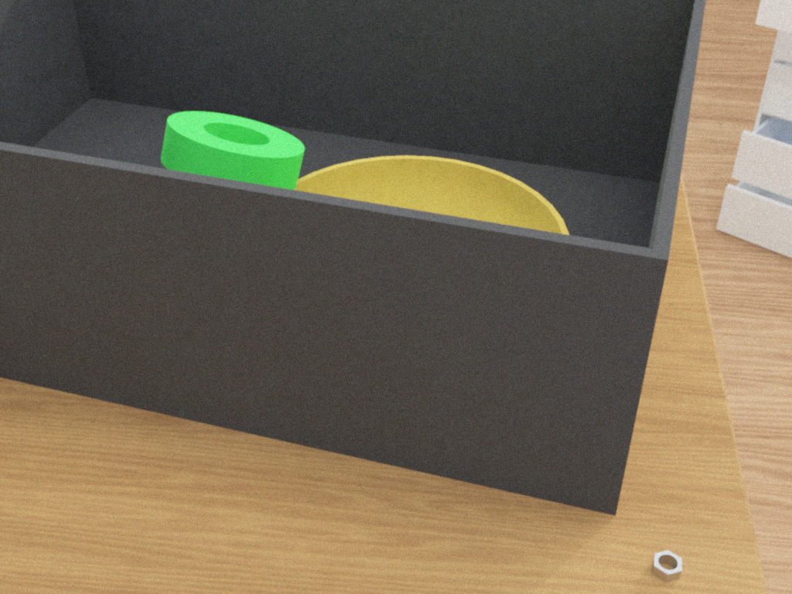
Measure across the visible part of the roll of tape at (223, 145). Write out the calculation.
Physical size ≈ 6.3 cm
Opposite edges: (165, 136), (301, 159)
Apparent size = √((301 - 165)² + (159 - 136)²) = 138 px
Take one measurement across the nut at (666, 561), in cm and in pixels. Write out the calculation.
Physical size ≈ 1.2 cm
Opposite edges: (666, 551), (666, 582)
Apparent size = 582 - 551 = 31 px
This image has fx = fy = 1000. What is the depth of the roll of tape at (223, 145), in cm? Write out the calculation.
Distance from the camera = focal length × physical size / apparent size = 1000 × 6.3 / 138 = 45.7 cm
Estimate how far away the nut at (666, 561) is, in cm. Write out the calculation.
Distance from the camera = focal length × physical size / apparent size = 1000 × 1.2 / 31 = 38.7 cm
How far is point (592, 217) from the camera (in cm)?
55.0
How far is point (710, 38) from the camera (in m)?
3.02
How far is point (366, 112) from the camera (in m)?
0.61
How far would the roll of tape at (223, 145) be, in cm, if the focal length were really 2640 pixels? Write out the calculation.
Distance from the camera = focal length × physical size / apparent size = 2640 × 6.3 / 138 = 120.5 cm
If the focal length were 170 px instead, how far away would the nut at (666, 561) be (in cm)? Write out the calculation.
Distance from the camera = focal length × physical size / apparent size = 170 × 1.2 / 31 = 6.6 cm
